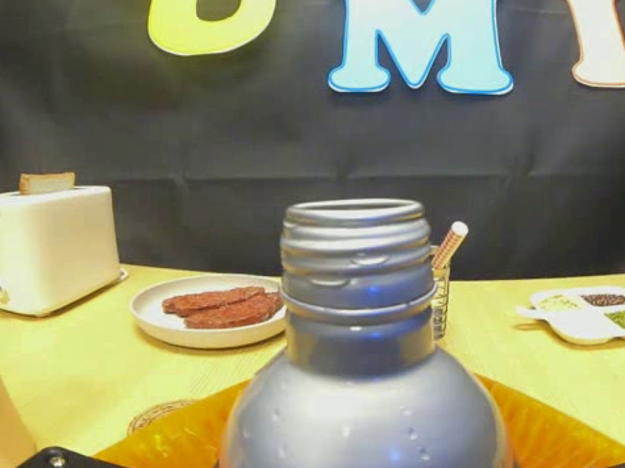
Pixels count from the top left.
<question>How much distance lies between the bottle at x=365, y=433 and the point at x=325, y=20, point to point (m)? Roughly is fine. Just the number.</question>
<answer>0.78</answer>
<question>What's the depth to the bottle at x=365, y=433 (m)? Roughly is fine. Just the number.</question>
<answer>0.07</answer>
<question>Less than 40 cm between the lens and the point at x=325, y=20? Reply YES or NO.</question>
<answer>NO</answer>
